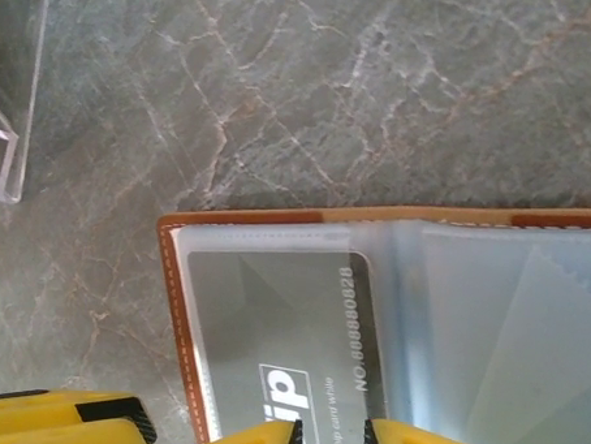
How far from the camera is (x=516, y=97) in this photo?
8.6cm

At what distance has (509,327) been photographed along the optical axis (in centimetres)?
8.9

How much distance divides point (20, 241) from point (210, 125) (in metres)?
0.134

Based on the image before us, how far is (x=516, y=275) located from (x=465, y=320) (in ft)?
0.045

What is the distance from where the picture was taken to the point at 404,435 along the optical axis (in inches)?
3.09

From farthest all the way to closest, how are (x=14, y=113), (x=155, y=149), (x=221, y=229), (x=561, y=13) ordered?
(x=14, y=113) → (x=155, y=149) → (x=221, y=229) → (x=561, y=13)

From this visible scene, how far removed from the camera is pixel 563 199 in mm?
84

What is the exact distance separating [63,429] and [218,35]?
95 millimetres

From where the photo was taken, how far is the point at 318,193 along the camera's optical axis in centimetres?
11.7

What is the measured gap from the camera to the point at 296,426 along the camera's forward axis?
0.086m

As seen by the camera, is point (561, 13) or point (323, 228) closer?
point (561, 13)

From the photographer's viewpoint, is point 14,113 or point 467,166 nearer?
point 467,166

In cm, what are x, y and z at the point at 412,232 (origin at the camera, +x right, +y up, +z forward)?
(2.3, -0.2, 9.8)

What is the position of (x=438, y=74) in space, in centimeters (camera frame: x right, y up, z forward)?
(2.6, 2.7, 9.4)

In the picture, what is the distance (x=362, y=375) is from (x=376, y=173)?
0.044m

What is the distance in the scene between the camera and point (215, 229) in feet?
0.421

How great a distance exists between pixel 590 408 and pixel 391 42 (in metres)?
0.076

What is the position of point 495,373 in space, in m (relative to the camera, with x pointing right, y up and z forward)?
(0.038, -0.029, 0.092)

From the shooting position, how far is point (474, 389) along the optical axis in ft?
0.314

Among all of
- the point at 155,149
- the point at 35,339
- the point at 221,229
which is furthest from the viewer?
the point at 35,339

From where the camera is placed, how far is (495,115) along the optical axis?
0.291 ft

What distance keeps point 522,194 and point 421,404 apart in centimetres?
4.9

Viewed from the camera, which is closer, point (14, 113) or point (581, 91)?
point (581, 91)
